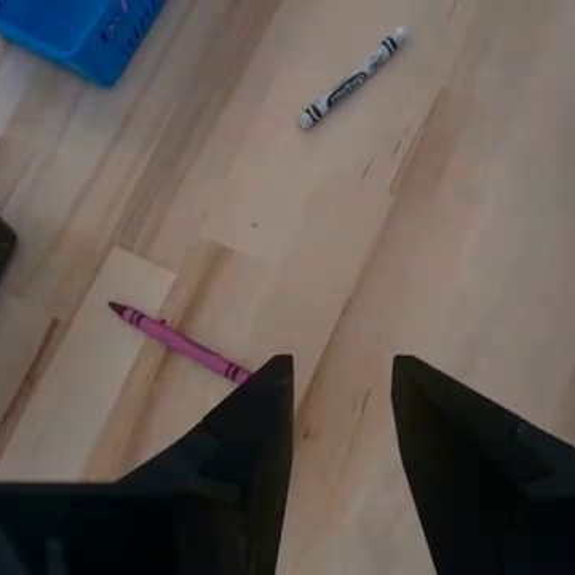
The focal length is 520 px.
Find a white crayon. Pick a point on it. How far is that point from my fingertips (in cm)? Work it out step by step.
Where the fingertips would meet: pixel (352, 383), depth ≈ 11.0 cm
White crayon: pixel (344, 88), depth ≈ 29.7 cm
Ahead = object depth - fingertip depth = 29.7 - 11.0 = 18.7 cm
Right of the fingertips ≈ 1.3 cm
Down from the fingertips ≈ -13.6 cm
Distance = √(ahead² + right² + down²) = √(18.7² + 1.3² + (-13.6)²) = 23.2 cm
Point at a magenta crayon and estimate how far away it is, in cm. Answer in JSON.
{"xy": [181, 344], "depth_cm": 28.2}
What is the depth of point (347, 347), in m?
0.28
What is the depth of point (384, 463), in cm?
27.2
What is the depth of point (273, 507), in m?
0.08
